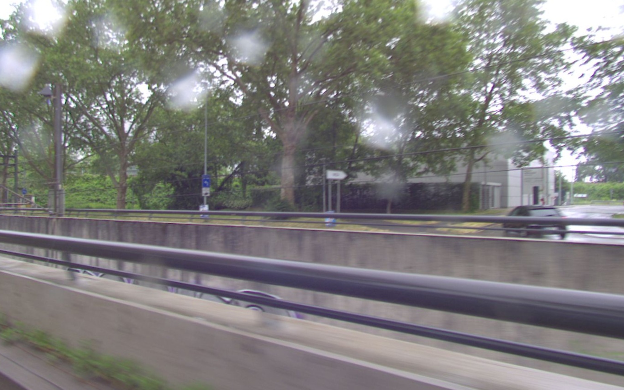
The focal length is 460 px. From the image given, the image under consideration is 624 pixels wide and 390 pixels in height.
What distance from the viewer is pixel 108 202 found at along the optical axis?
72674 millimetres

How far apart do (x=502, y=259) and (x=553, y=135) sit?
29.3 m

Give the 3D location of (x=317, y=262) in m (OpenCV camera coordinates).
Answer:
(0.13, 1.66, 11.68)

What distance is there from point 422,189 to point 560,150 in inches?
465

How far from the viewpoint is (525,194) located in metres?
46.1

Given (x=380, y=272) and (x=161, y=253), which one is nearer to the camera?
(x=380, y=272)

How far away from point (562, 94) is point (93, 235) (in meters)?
34.7

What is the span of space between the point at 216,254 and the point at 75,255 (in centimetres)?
921

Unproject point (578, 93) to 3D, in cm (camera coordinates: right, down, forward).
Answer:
(1973, -738, 3613)

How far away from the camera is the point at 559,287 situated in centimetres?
864

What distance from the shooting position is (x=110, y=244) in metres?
17.5

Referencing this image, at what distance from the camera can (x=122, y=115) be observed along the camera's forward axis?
142 feet

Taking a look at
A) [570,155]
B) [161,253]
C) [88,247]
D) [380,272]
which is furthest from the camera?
[570,155]

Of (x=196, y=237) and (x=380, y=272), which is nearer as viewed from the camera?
(x=380, y=272)

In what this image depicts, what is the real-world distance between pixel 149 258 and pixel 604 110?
2894cm

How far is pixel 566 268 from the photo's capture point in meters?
8.57

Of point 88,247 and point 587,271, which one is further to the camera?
point 88,247

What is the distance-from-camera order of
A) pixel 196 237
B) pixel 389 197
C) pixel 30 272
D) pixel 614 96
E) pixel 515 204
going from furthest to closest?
pixel 515 204 → pixel 389 197 → pixel 614 96 → pixel 30 272 → pixel 196 237

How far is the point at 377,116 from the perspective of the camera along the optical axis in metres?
41.0

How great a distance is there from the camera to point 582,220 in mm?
8716

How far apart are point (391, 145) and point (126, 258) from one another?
3479cm

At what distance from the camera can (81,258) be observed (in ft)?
62.3

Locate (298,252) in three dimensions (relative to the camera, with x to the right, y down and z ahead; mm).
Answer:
(-375, 1478, 12077)
